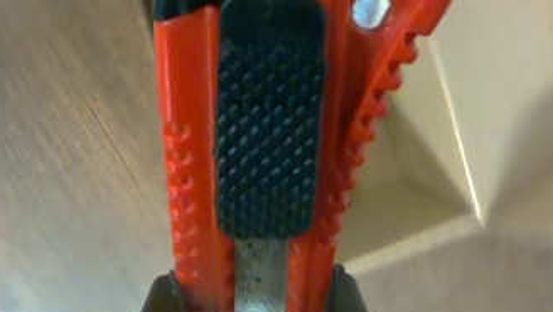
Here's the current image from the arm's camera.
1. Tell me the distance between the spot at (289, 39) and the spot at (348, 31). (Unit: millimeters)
9 millimeters
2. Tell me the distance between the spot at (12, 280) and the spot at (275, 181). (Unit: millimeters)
342 millimeters
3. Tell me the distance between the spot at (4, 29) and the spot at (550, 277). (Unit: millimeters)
416 millimeters
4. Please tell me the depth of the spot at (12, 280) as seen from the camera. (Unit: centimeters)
36 centimeters
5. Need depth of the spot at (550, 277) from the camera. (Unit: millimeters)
417 millimeters
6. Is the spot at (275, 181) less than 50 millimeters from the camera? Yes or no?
No
